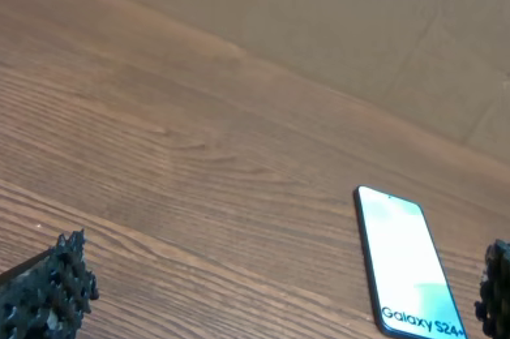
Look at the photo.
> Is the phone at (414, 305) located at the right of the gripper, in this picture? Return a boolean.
True
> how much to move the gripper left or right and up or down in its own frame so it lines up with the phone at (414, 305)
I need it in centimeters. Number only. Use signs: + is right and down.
(9.7, 20.3)
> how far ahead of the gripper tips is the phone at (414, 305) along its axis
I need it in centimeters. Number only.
15.9
